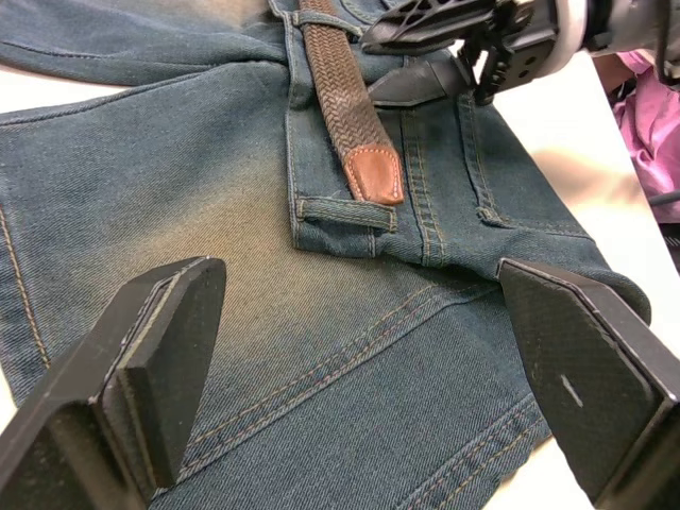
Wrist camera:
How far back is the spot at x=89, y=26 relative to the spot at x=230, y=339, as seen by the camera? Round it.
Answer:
~0.07 m
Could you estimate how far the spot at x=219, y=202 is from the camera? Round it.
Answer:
~0.20 m
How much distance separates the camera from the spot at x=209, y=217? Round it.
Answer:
~0.19 m
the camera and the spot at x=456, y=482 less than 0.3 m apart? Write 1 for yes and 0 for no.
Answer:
1
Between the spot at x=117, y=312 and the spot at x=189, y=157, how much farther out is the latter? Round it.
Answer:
~0.14 m
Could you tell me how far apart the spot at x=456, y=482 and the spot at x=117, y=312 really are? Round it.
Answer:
~0.15 m
